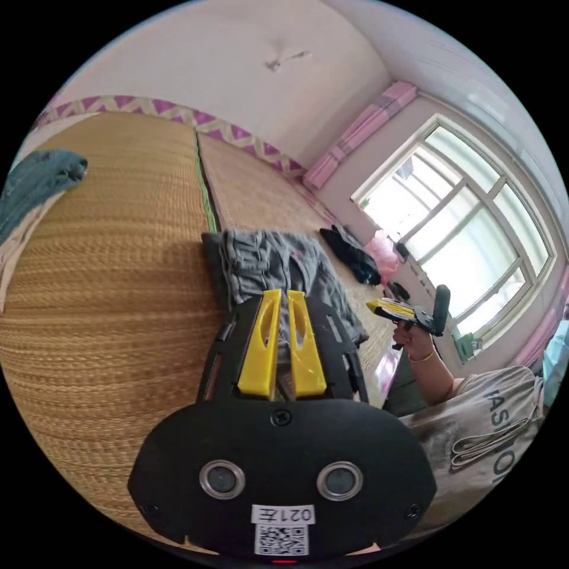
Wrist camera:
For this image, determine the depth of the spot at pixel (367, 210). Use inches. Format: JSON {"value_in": 94.1}
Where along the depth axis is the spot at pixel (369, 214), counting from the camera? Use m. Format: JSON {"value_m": 2.335}
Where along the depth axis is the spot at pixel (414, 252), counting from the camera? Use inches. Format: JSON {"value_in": 79.3}
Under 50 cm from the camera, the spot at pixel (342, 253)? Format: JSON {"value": false}
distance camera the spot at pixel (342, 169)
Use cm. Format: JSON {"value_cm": 237.7}
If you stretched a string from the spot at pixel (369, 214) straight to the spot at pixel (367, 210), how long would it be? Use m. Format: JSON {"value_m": 0.116}
